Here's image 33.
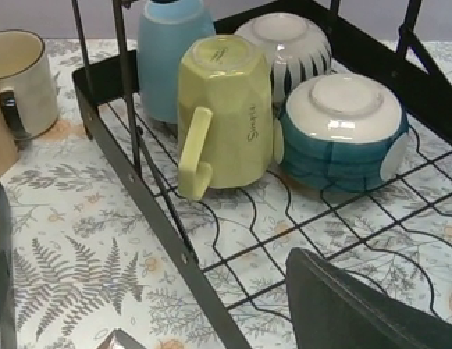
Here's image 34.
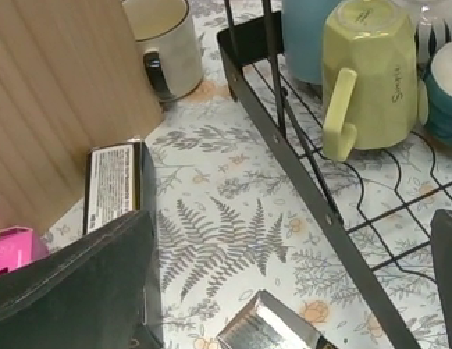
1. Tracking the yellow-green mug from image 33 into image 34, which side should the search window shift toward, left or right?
right
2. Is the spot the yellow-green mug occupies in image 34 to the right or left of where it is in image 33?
right
